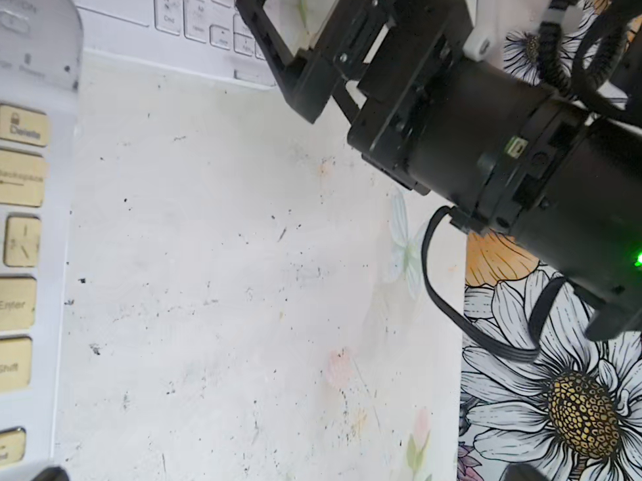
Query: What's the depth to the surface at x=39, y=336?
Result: About 132 millimeters from the camera.
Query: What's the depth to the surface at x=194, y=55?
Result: About 222 millimeters from the camera.
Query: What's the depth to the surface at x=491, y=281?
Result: About 644 millimeters from the camera.
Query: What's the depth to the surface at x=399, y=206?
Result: About 418 millimeters from the camera.
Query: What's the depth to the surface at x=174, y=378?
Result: About 228 millimeters from the camera.
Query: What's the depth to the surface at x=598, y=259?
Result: About 181 millimeters from the camera.
